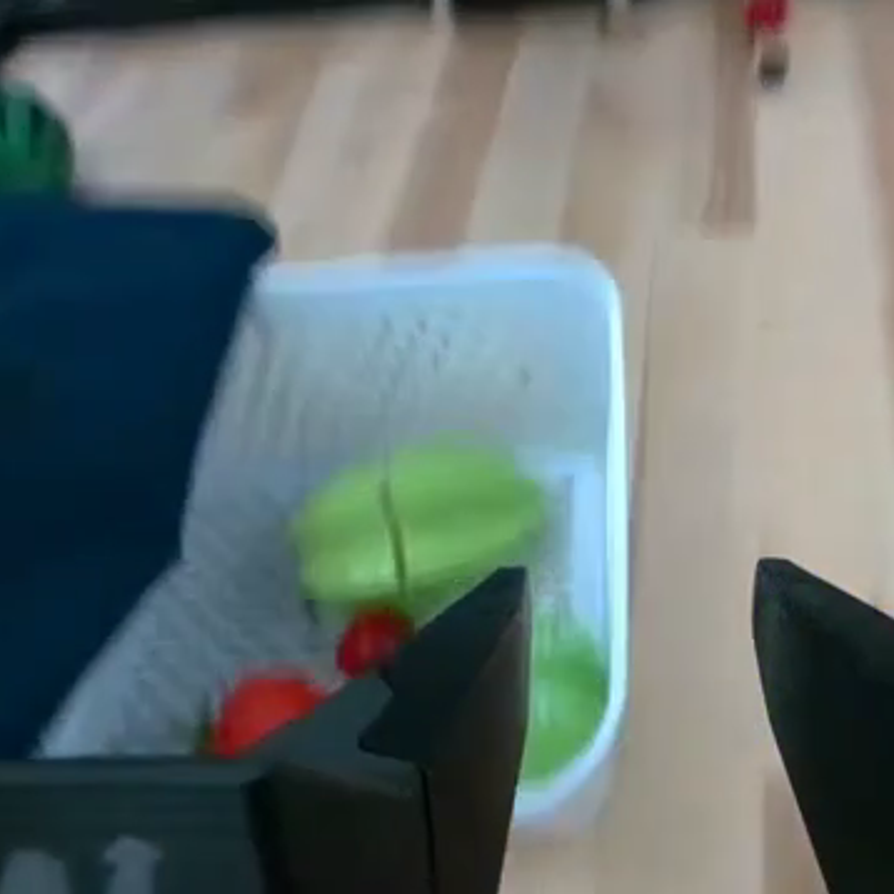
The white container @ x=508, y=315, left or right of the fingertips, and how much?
left: 1.1 inches
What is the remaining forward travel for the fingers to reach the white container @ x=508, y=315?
5.8 inches
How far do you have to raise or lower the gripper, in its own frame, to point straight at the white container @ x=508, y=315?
up: 0.5 inches
